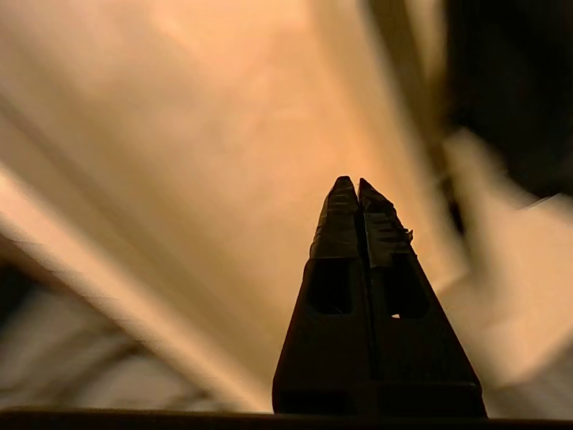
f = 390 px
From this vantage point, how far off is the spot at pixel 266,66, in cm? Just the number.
21.0
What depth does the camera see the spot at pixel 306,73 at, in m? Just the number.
0.207
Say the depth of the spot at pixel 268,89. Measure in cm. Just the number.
20.9
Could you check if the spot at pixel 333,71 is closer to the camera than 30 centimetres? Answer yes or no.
yes
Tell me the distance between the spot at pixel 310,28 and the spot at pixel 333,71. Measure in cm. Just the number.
2.6
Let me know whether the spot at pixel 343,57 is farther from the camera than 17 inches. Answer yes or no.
no
